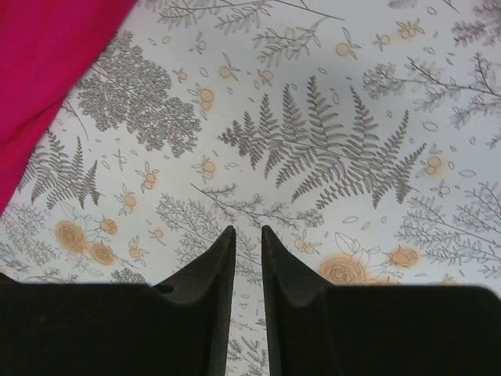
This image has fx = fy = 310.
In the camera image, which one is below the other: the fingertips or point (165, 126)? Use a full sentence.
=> In the camera image, the fingertips are below point (165, 126).
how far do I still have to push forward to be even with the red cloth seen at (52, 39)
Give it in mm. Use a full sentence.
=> Projected onto the approach axis, the distance from the fingertips to the red cloth comes to 180 millimeters.
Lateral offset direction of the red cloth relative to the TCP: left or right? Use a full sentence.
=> For alignment with the red cloth, the direction of travel is left.
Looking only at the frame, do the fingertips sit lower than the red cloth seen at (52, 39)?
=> Yes.
